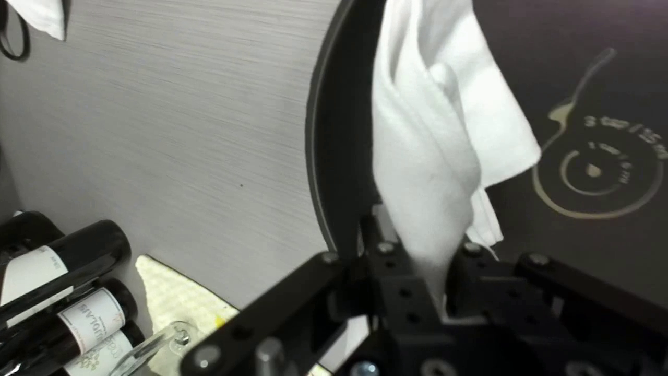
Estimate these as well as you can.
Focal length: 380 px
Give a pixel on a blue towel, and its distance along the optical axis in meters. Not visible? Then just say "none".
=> none
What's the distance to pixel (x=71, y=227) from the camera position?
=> By my estimate, pixel (x=71, y=227) is 0.669 m from the camera.
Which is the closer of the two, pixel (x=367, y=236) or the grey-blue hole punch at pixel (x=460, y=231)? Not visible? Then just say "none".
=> none
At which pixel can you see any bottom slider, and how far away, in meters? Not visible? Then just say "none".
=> none
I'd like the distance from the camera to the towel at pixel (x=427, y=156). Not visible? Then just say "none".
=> The towel at pixel (x=427, y=156) has a depth from the camera of 0.128 m.
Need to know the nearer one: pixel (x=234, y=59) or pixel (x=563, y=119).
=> Pixel (x=234, y=59) and pixel (x=563, y=119) differ in depth, and the closer of them is pixel (x=563, y=119).
